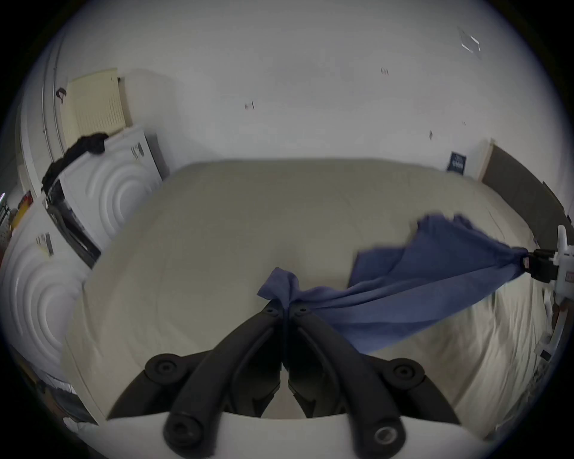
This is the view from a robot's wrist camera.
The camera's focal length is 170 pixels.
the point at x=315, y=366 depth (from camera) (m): 0.059
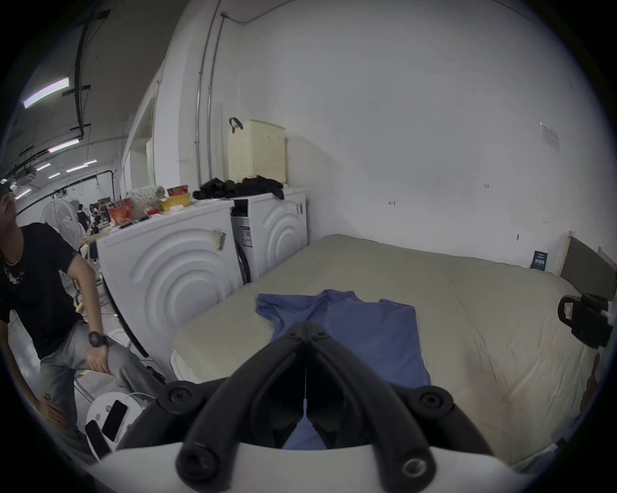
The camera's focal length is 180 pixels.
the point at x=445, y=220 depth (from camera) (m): 0.936
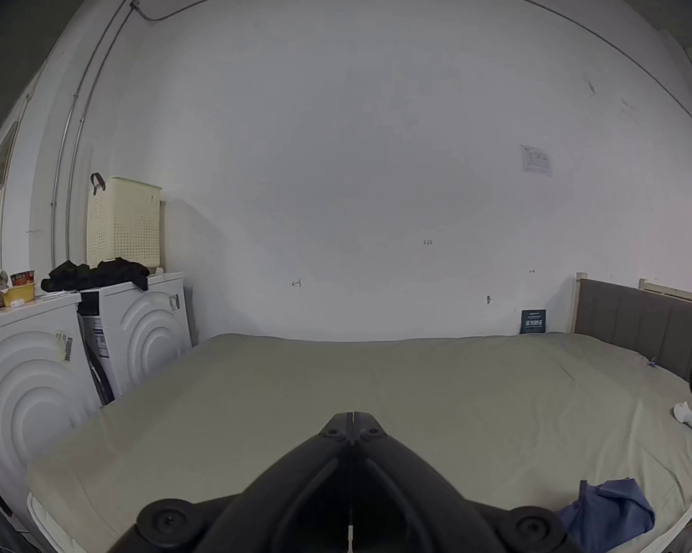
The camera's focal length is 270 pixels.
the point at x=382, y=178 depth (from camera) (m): 1.224
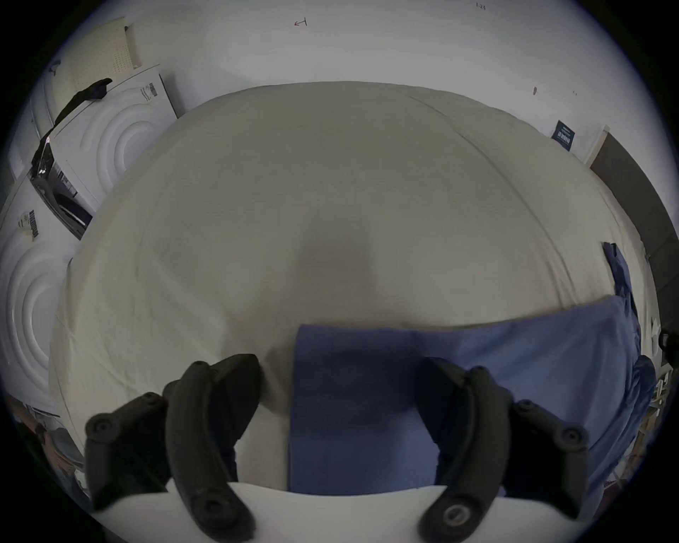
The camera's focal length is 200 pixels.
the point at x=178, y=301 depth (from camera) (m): 0.142
